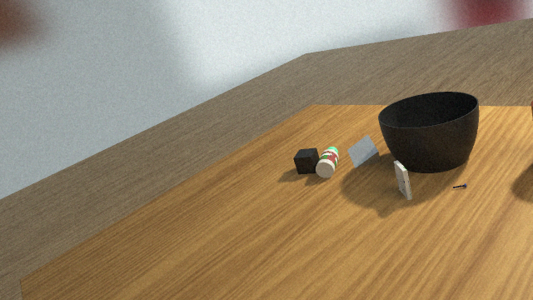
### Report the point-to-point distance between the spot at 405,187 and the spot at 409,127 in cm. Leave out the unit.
11.7

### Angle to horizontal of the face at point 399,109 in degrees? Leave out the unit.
87

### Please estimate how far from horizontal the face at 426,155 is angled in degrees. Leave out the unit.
77

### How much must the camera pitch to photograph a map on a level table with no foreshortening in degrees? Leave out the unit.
69

